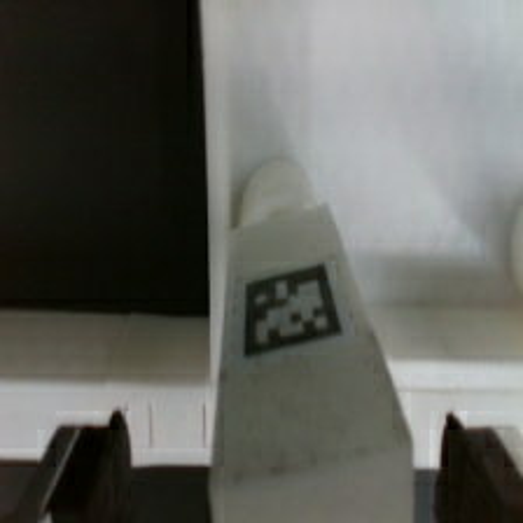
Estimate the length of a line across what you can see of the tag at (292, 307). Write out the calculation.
True size ≈ 2.1 cm
Edge pixels: (245, 320), (331, 298)
Size in pixels = √((331 − 245)² + (320 − 298)²) = 89 px
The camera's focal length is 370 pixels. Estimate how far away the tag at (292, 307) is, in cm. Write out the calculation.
Depth = focal length × true size ÷ size in pixels = 370 × 2.1 ÷ 89 = 8.7 cm
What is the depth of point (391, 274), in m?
0.162
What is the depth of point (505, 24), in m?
0.139
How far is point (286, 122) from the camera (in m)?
0.145
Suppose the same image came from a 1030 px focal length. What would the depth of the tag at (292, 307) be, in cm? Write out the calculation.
Depth = focal length × true size ÷ size in pixels = 1030 × 2.1 ÷ 89 = 24.3 cm
